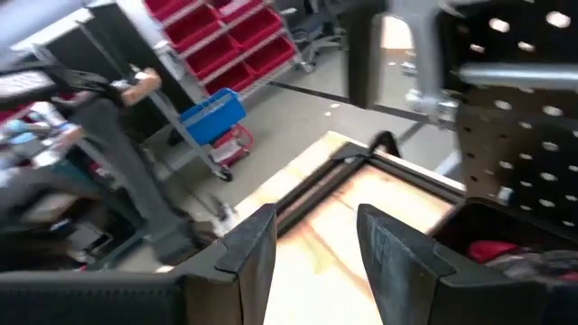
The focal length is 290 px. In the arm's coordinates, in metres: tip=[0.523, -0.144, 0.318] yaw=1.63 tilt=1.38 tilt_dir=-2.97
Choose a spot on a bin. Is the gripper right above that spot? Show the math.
Bin: pixel (506, 244)
Going straight down, the gripper lands: below the picture
Error right in the picture: about 0.086 m
Error up in the picture: about 0.076 m
Picture right, in the arm's axes = (cos(yaw), sin(yaw)) = (cos(1.63), sin(1.63)) = (-0.059, 0.998)
Picture up, in the arm's axes = (-sin(yaw), cos(yaw)) = (-0.998, -0.059)
Move = error right * picture right + error up * picture up = 0.086 * (-0.059, 0.998) + 0.076 * (-0.998, -0.059) = (-0.081, 0.081) m
Target = tip + move = (0.523, -0.144) + (-0.081, 0.081) = (0.442, -0.063) m
Length of the move = sqrt((-0.081)^2 + 0.081^2) = 0.115 m
Lined up (within 0.02 m)? 0.115 >= 0.02, so no
